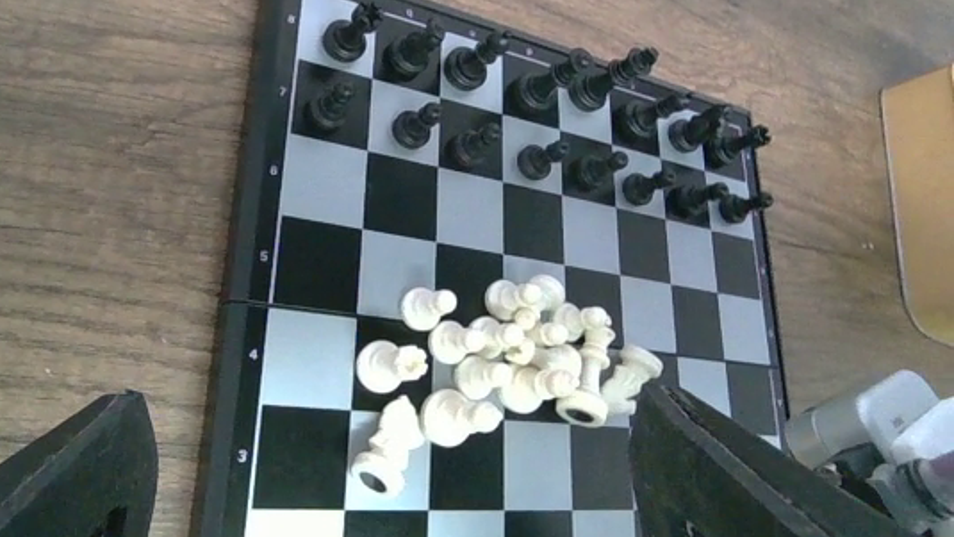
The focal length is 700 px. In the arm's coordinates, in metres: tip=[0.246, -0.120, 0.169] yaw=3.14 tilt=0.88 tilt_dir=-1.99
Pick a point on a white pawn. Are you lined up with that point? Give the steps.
White pawn: pixel (386, 366)
Going straight down, the gripper lands at: (181, 433)
Gap right in the image ≈ 0.064 m
Gap up in the image ≈ 0.022 m
Image right, in the arm's axes = (cos(yaw), sin(yaw)) = (cos(3.14), sin(3.14)) = (-1.000, 0.002)
Image up, in the arm's axes = (-sin(yaw), cos(yaw)) = (-0.002, -1.000)
Move = gap right · image right + gap up · image up = 0.064 · (-1.000, 0.002) + 0.022 · (-0.002, -1.000) = (-0.064, -0.022) m
Goal = tip + move = (0.246, -0.120) + (-0.064, -0.022) = (0.182, -0.142) m
Length of the move = √((-0.064)² + (-0.022)²) = 0.068 m
Lined up (within 0.02 m)? 0.068 ≥ 0.02, so no
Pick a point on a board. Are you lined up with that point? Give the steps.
Board: pixel (350, 216)
Going straight down, the gripper lands at: (181, 433)
Gap right in the image ≈ 0.052 m
Gap up in the image ≈ 0.076 m
Image right, in the arm's axes = (cos(yaw), sin(yaw)) = (cos(3.14), sin(3.14)) = (-1.000, 0.002)
Image up, in the arm's axes = (-sin(yaw), cos(yaw)) = (-0.002, -1.000)
Move = gap right · image right + gap up · image up = 0.052 · (-1.000, 0.002) + 0.076 · (-0.002, -1.000) = (-0.052, -0.076) m
Goal = tip + move = (0.246, -0.120) + (-0.052, -0.076) = (0.194, -0.196) m
Length of the move = √((-0.052)² + (-0.076)²) = 0.092 m
Lined up (within 0.02 m)? 0.092 ≥ 0.02, so no
